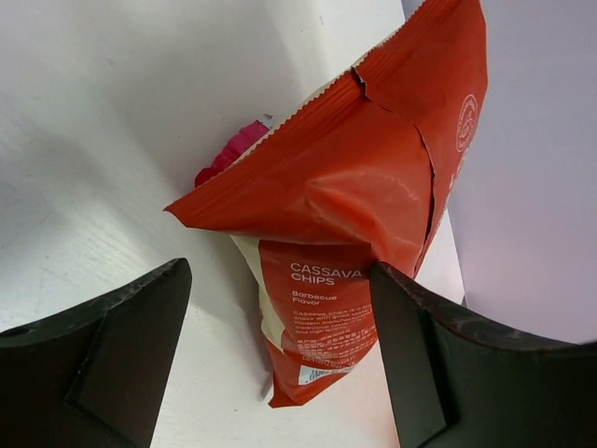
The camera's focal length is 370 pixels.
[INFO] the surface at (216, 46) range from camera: 8.2 in
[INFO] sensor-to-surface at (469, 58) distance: 6.1 in
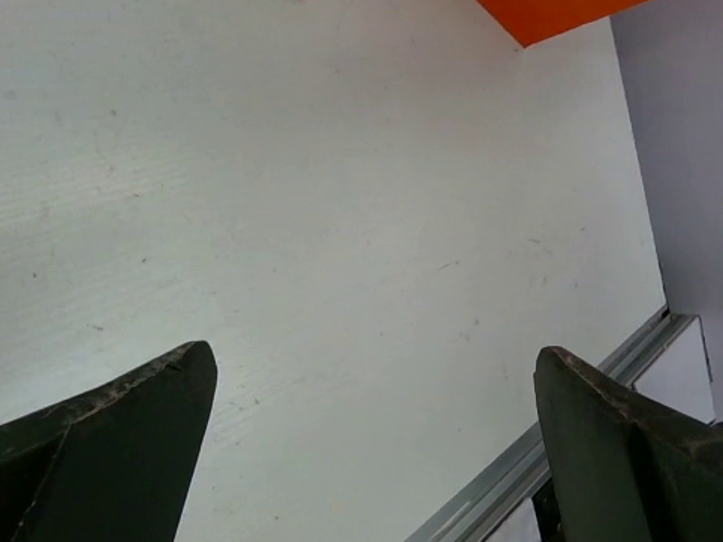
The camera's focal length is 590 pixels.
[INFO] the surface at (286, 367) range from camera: 13.0 in
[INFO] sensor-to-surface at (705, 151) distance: 25.0 in
